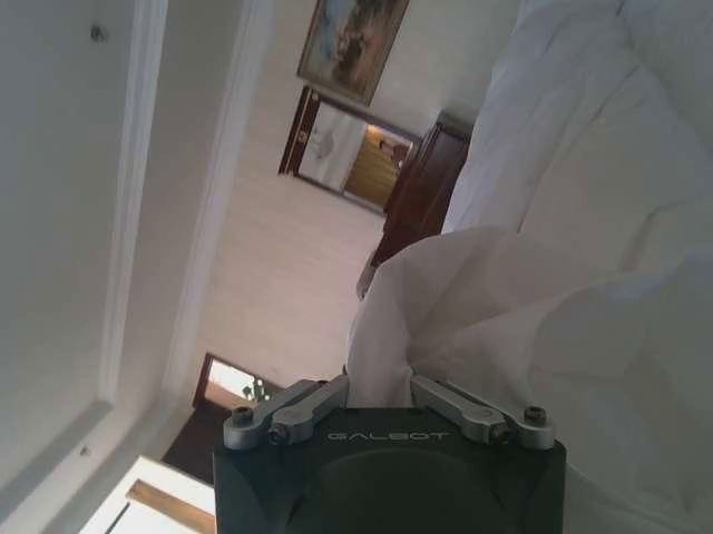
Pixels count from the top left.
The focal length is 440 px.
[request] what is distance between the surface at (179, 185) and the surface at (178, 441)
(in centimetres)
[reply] Around 301.5cm, point to point.
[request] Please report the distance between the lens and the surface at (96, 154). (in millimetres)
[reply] Its depth is about 2512mm.
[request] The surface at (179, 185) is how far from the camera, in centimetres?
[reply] Its depth is about 336.3cm.
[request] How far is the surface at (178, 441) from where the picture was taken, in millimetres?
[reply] Roughly 4830mm from the viewpoint.
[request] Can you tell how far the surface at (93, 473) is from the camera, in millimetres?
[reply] Its depth is about 4216mm.
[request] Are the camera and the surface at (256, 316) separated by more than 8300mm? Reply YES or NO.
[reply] NO
